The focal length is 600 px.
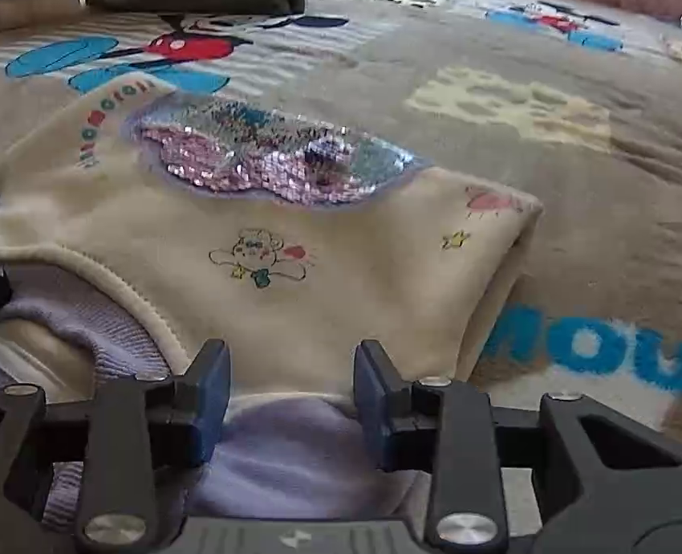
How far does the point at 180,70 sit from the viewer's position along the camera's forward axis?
15.64 inches

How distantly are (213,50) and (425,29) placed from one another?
0.780 ft

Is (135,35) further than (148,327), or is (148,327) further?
(135,35)

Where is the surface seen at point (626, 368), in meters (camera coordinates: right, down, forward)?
(0.097, 0.033, 0.186)

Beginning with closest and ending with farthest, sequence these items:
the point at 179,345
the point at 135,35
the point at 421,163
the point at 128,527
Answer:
the point at 128,527 → the point at 179,345 → the point at 421,163 → the point at 135,35

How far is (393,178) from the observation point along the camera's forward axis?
22.0 cm

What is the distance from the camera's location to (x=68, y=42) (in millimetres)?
464

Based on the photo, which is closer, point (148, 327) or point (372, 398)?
point (372, 398)

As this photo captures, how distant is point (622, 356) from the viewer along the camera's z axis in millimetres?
192

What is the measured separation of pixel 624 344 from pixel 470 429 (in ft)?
0.46

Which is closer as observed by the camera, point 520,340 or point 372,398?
point 372,398

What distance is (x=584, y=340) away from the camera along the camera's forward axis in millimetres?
199

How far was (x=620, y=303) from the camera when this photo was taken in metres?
0.22

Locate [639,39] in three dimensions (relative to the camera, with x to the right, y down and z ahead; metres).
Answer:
(0.438, -0.327, 0.739)

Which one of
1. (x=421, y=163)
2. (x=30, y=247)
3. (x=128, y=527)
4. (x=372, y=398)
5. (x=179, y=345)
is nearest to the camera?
(x=128, y=527)

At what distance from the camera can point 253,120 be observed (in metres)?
0.25

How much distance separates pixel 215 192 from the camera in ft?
0.69

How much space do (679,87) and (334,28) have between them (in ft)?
1.18

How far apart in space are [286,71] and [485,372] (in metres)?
0.30

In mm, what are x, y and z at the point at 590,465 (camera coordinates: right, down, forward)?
(32, 25, 70)

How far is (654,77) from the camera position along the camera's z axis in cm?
53.7

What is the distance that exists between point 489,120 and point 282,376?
0.917ft

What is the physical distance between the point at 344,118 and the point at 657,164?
20.4 cm
